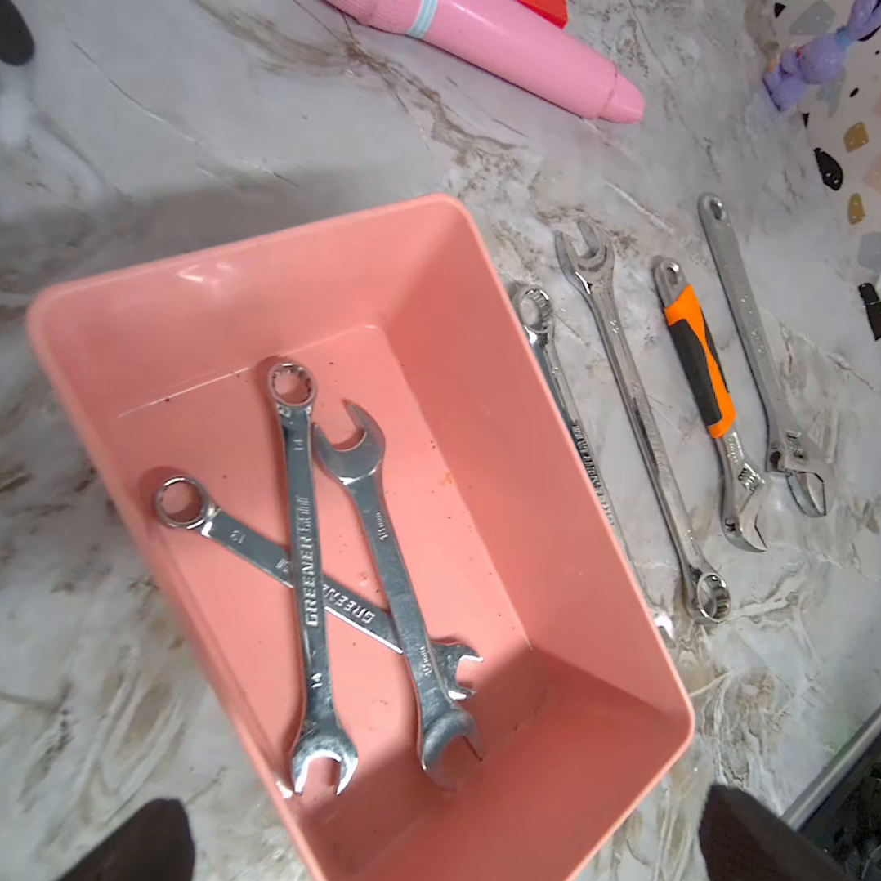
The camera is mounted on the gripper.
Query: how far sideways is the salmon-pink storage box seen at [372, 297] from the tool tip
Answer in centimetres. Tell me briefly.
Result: 3.5 cm left, more or less.
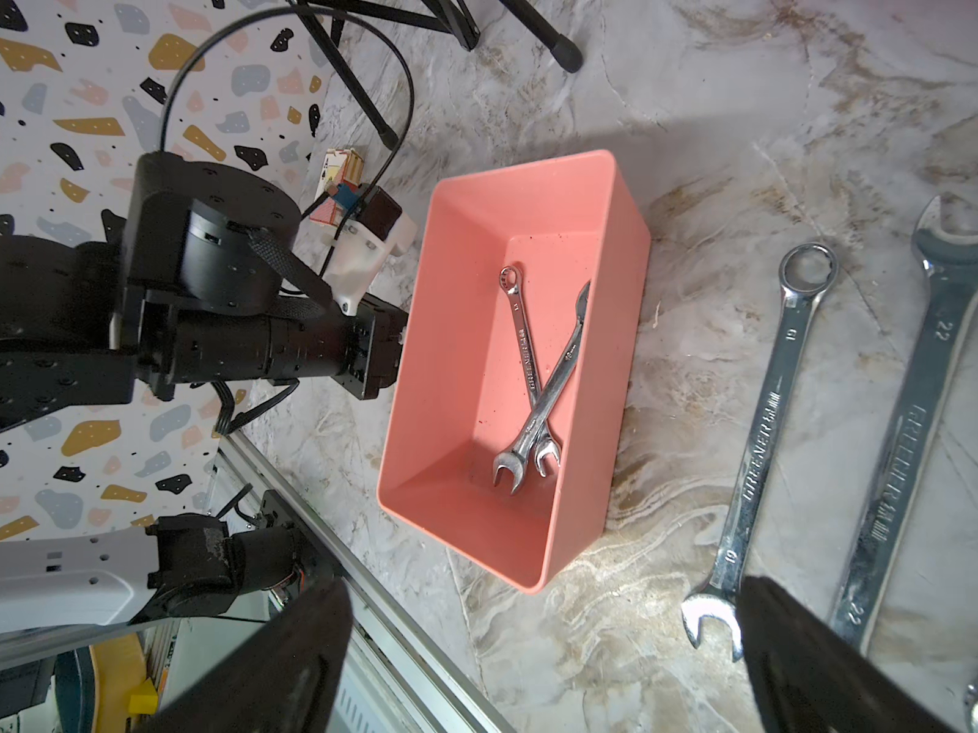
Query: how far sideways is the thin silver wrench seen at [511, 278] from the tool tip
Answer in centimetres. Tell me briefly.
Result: 3.3 cm left, more or less.
